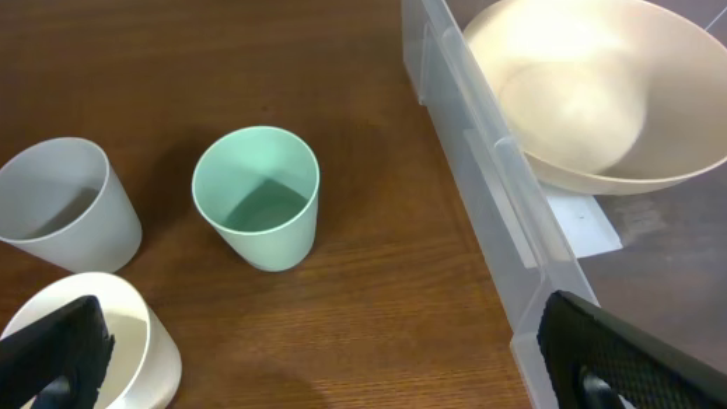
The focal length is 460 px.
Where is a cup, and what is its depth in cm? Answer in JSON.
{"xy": [55, 210], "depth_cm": 32.8}
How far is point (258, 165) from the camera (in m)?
0.32
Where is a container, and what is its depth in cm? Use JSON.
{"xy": [684, 276], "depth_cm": 30.2}
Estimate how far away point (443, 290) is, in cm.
30.9
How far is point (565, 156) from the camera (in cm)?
36.4
